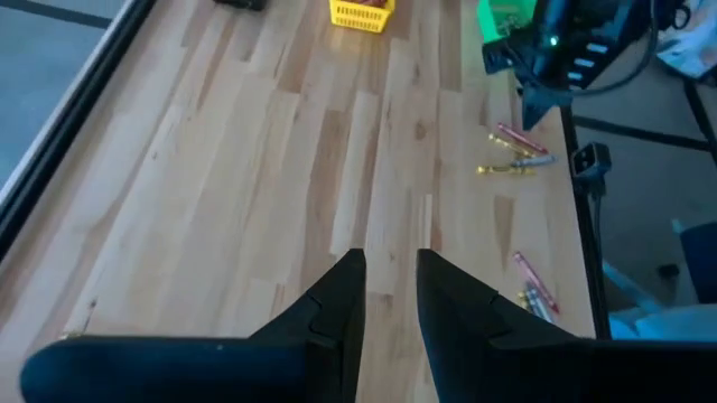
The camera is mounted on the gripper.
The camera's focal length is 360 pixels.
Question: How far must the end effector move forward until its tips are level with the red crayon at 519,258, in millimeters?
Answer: Approx. 348 mm

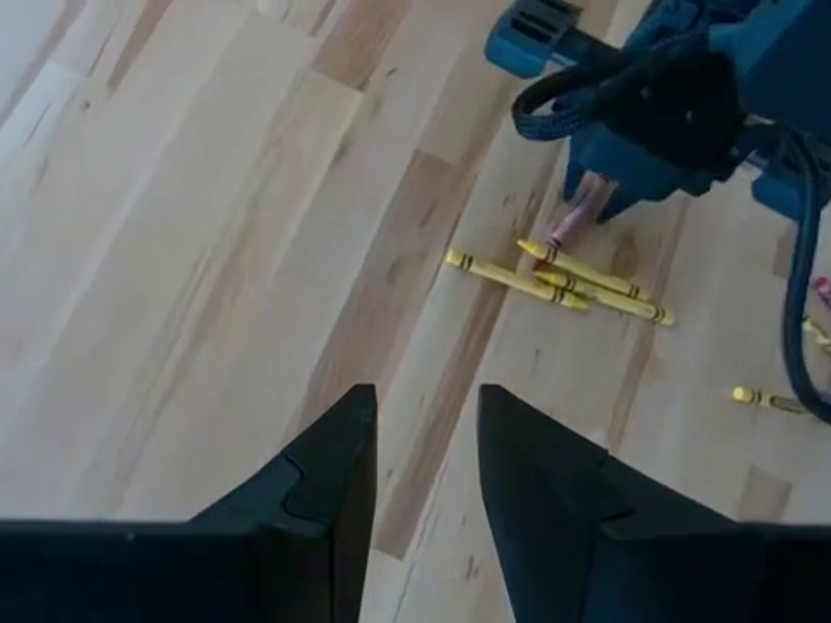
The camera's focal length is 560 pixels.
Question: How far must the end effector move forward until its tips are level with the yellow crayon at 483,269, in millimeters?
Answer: Approx. 233 mm

